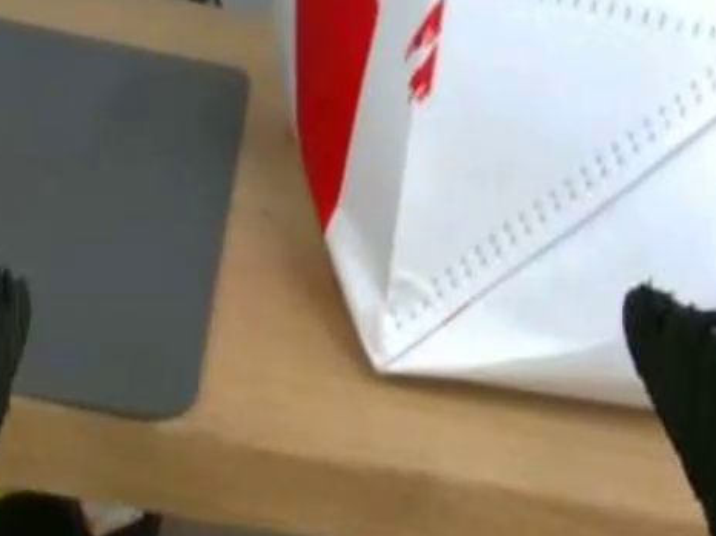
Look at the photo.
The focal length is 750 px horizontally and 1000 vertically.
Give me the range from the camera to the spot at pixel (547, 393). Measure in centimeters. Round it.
Approximately 26 cm
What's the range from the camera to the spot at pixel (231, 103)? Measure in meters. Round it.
Approximately 0.48 m
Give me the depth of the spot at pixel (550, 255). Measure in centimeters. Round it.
Approximately 24 cm
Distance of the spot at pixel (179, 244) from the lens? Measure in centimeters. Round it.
Approximately 29 cm
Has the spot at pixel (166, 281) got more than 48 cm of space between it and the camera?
No
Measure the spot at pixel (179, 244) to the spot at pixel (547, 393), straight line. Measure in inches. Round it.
Approximately 6 in
